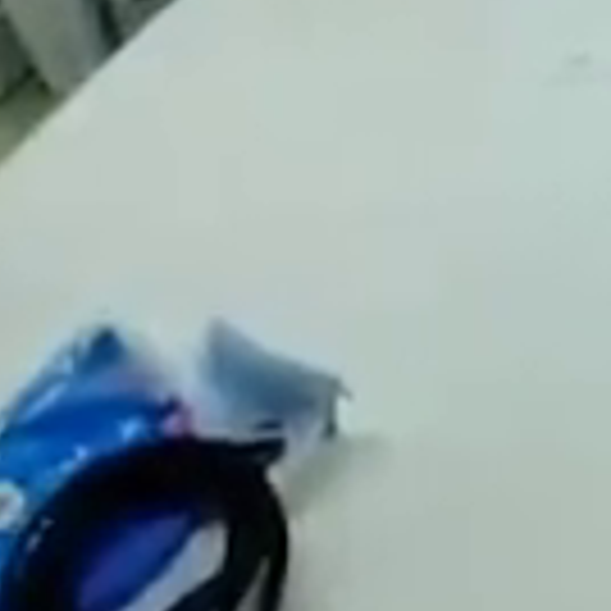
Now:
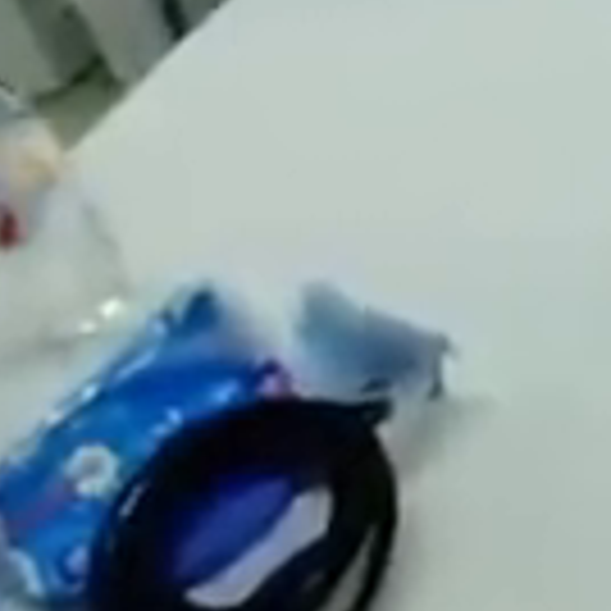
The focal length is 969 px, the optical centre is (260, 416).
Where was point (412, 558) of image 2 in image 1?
[305, 595]
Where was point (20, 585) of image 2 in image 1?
out of view
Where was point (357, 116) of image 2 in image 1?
[272, 144]
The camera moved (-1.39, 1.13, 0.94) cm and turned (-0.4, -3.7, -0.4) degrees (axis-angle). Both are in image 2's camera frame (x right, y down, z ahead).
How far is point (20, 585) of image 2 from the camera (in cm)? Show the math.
Match in image 1: out of view, so can't triangulate
Estimated depth: about 35.7 cm
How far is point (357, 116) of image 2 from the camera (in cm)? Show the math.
Match in image 1: (272, 144)
Lens distortion: too large to triangulate
Estimated depth: about 59.9 cm
